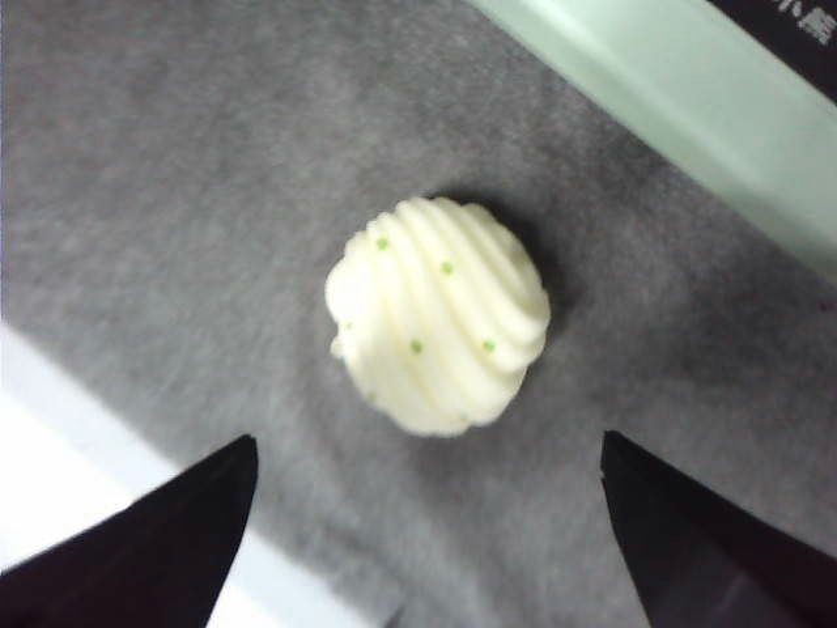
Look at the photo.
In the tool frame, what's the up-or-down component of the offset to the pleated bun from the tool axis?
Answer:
up by 24 millimeters
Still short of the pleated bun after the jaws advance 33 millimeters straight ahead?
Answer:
no
